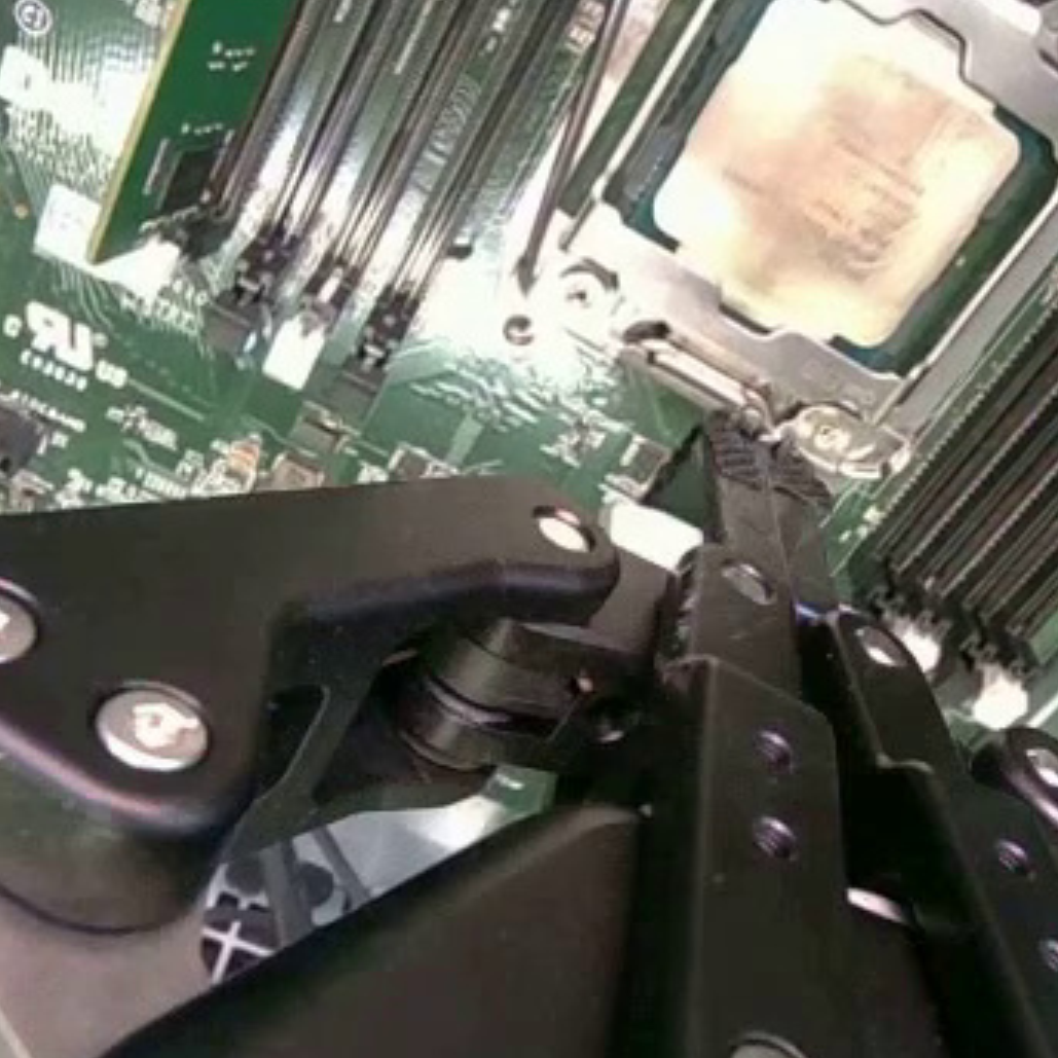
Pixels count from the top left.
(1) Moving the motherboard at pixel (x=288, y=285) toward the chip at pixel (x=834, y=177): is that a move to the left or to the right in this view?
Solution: right
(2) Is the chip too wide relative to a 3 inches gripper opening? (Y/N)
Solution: N
